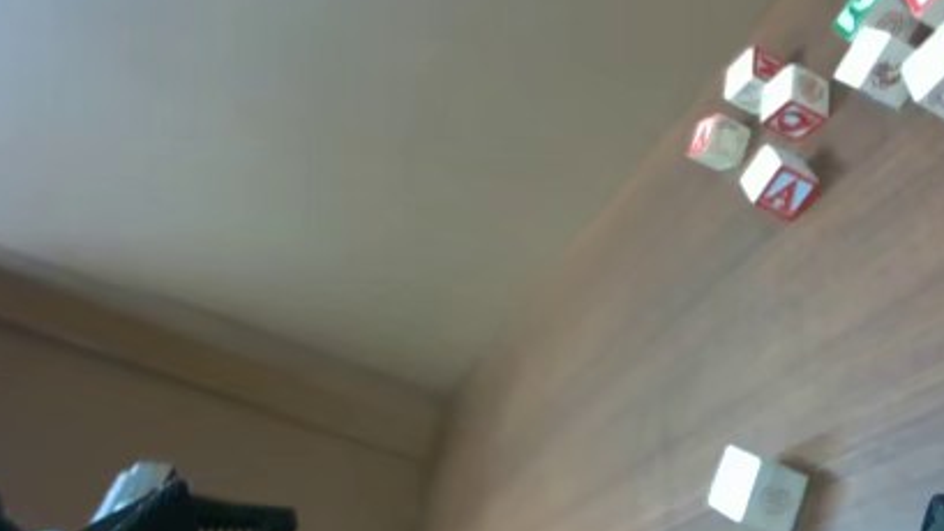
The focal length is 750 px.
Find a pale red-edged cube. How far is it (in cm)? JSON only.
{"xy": [781, 185], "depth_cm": 43.3}
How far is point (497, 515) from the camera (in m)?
0.73
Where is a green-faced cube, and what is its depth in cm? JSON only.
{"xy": [873, 10], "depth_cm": 40.0}
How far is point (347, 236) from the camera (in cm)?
88.9
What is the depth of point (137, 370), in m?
1.05
